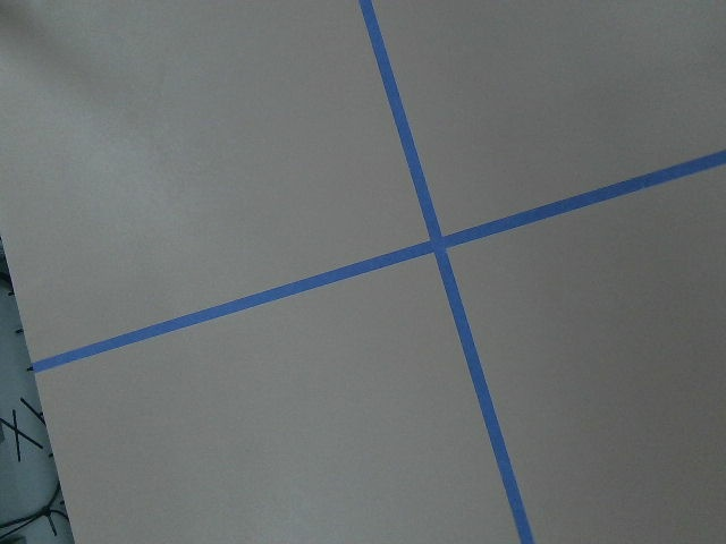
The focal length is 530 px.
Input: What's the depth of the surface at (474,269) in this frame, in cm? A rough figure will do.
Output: 42 cm
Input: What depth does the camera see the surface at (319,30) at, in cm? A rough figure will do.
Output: 44 cm
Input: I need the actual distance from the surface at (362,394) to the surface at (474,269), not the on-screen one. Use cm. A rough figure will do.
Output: 14 cm
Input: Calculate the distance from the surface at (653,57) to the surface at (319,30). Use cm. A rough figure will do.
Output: 26 cm
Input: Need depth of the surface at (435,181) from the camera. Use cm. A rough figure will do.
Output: 43 cm
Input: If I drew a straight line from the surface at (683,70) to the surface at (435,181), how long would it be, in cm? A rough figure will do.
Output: 20 cm
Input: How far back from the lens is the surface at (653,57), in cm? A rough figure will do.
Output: 40 cm
